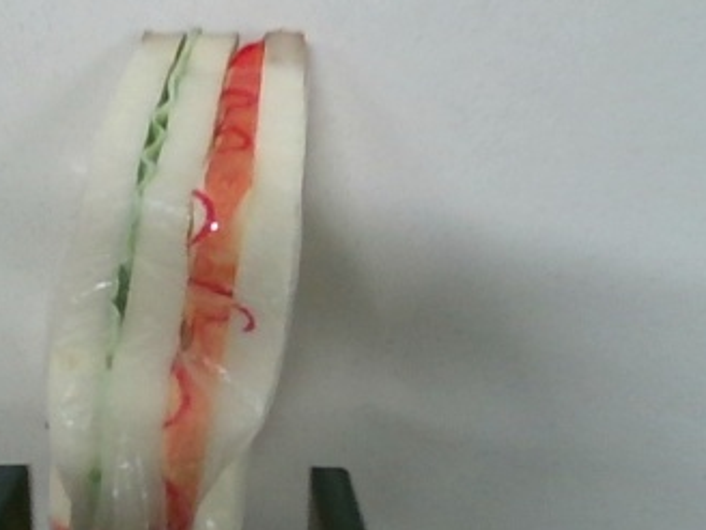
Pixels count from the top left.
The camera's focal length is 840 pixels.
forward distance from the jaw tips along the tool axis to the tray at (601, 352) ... 8.2 centimetres
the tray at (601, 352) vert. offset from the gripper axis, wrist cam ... up by 0.4 centimetres
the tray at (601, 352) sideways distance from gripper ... right by 12.0 centimetres
